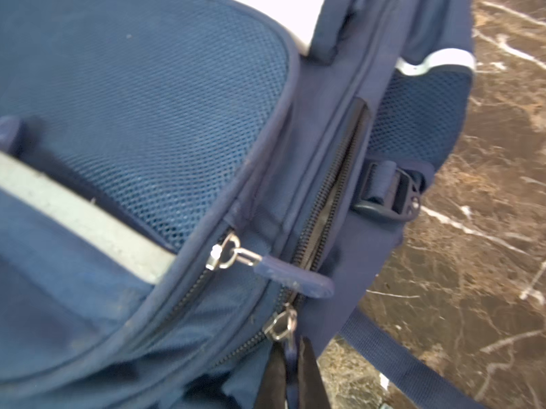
depth of pixel <243, 169>
A. 0.074 metres
B. 0.051 metres
A.
From the camera, how far is pixel <222, 49>?
A. 0.043 metres
B. 0.453 metres
C. 0.094 metres
D. 0.206 metres
C.
I need the depth offset of pixel <535, 176> relative to pixel <233, 204>, please.
A. 0.059 metres
B. 0.100 metres
B.
Tell me the distance between pixel <243, 169> and pixel <59, 172>.
A. 0.066 metres
B. 0.143 metres
A.
How far apart, point to point, are pixel <233, 204> and pixel <351, 48>?
A. 0.324 metres
B. 0.211 metres
C. 0.089 metres
D. 0.137 metres
C.
